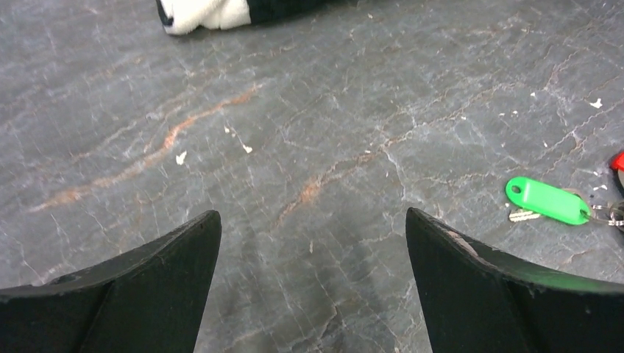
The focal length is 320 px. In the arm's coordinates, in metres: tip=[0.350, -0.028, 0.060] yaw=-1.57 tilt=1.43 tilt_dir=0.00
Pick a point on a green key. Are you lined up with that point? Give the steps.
Green key: pixel (536, 196)
Where the gripper would land if lowered straight down: (317, 250)
Offset right in the image ≈ 0.139 m
Offset up in the image ≈ 0.029 m
Image right, in the arm's axes = (cos(yaw), sin(yaw)) = (cos(-1.57), sin(-1.57)) = (0.001, -1.000)
Image up, in the arm's axes = (-sin(yaw), cos(yaw)) = (1.000, 0.001)
Move = offset right × image right + offset up × image up = 0.139 × (0.001, -1.000) + 0.029 × (1.000, 0.001) = (0.029, -0.139) m
Goal = tip + move = (0.350, -0.028) + (0.029, -0.139) = (0.379, -0.167) m
Length of the move = √(0.029² + (-0.139)²) = 0.142 m
Lined up (within 0.02 m)? 0.142 ≥ 0.02, so no
